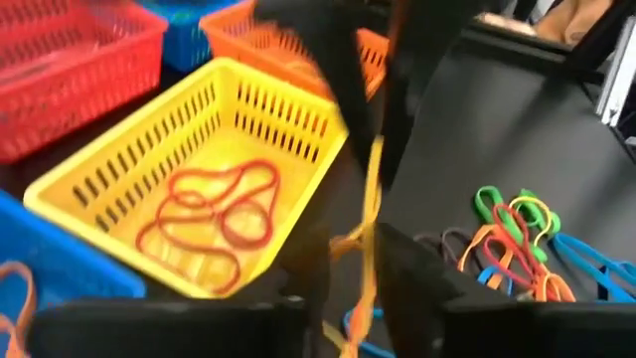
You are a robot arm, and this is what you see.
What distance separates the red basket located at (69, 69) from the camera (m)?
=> The camera is 0.202m from the red basket located at (69, 69).
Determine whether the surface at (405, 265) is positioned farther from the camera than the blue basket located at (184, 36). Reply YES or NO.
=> NO
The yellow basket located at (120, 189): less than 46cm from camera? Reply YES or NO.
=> YES
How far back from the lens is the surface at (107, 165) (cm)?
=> The depth is 17.9cm.
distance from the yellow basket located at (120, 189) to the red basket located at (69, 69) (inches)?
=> ~3.4in
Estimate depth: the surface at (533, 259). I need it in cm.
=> Looks like 23.3cm.
